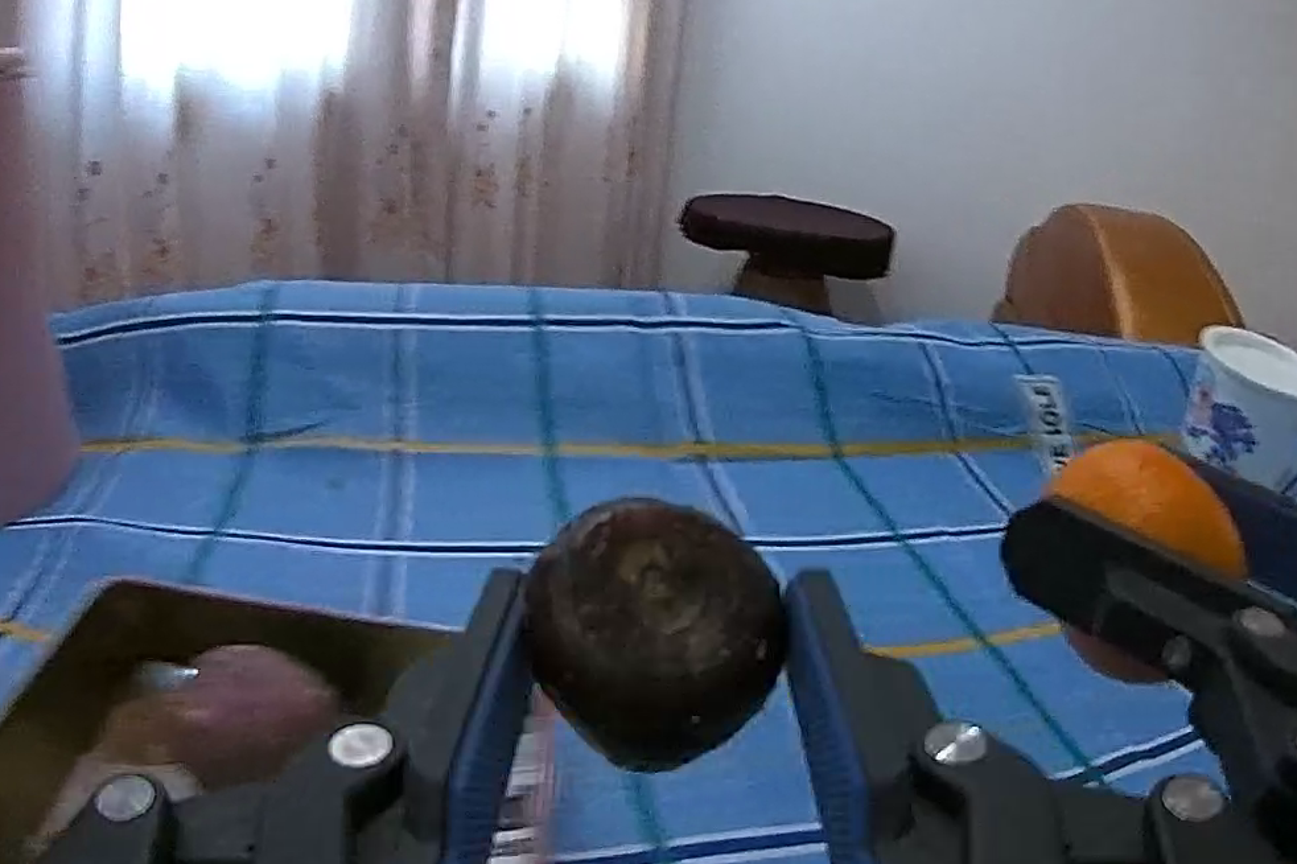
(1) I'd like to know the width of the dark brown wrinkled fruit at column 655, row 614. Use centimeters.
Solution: 3.7 cm
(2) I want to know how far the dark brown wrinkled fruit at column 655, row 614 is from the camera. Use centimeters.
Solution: 10.5 cm
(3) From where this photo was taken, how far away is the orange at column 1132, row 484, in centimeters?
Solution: 12.1 cm
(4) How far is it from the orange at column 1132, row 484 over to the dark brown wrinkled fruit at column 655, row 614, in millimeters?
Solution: 84 mm
